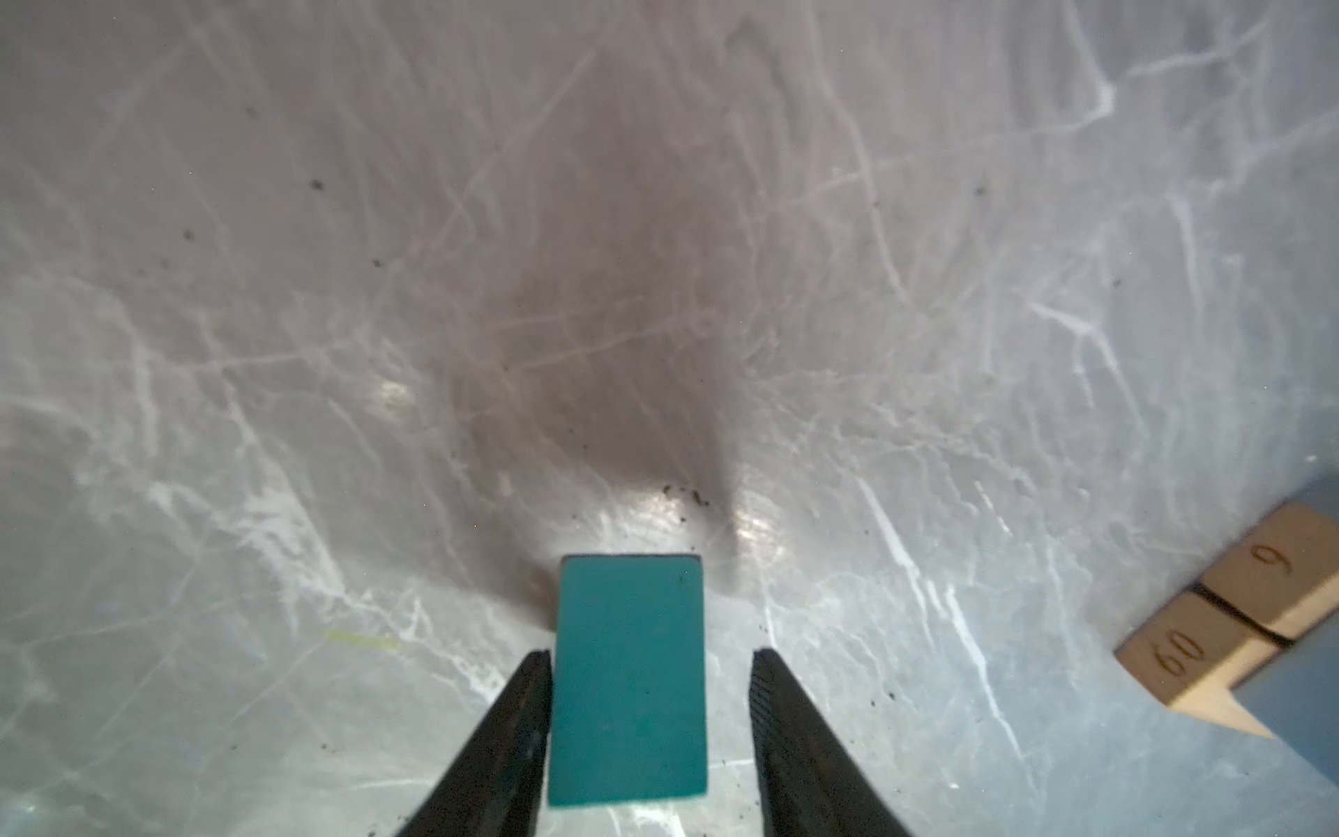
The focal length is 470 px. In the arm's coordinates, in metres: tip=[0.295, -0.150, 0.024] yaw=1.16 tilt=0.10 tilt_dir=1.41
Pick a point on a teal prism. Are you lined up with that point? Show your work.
Teal prism: pixel (629, 681)
Where the gripper would land: (649, 681)
Offset right in the image ~ -0.004 m
Offset up in the image ~ 0.009 m
Image right, in the arm's axes = (cos(yaw), sin(yaw)) = (cos(1.16), sin(1.16)) = (0.399, 0.917)
Image up, in the arm's axes = (-sin(yaw), cos(yaw)) = (-0.917, 0.399)
Move = offset right * image right + offset up * image up = -0.004 * (0.399, 0.917) + 0.009 * (-0.917, 0.399) = (-0.010, 0.000) m
Target = tip + move = (0.295, -0.150) + (-0.010, 0.000) = (0.285, -0.150) m
Distance to move = sqrt((-0.010)**2 + 0.000**2) = 0.010 m
Lined up (within 0.02 m)? 0.010 < 0.02, so yes
